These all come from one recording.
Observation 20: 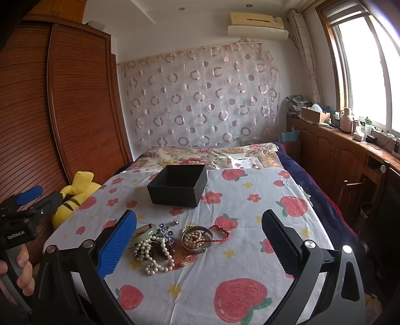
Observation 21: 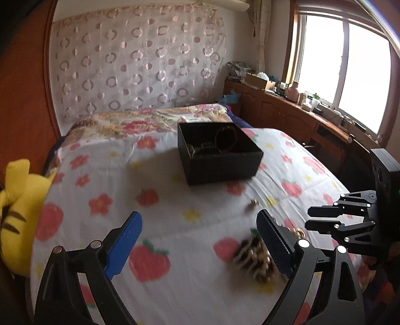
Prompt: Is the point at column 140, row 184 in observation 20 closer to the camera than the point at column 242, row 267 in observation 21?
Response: no

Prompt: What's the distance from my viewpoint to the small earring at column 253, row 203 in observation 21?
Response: 22.4cm

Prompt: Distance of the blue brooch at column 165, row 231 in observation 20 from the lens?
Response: 27.6cm

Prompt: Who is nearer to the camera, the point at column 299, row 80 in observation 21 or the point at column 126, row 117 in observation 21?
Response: the point at column 126, row 117 in observation 21

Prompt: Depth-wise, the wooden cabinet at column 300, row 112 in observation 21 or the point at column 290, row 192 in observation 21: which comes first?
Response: the point at column 290, row 192 in observation 21

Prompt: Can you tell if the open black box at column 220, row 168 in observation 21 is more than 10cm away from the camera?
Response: yes

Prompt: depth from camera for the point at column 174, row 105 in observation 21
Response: 198.8cm

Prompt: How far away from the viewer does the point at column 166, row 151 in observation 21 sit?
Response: 31.7cm

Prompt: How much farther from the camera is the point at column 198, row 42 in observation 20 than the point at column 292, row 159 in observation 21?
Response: 128.7cm

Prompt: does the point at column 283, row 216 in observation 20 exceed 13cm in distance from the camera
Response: yes

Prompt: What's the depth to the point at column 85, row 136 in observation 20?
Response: 88.0cm

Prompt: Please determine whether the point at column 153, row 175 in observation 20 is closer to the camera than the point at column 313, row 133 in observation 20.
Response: yes

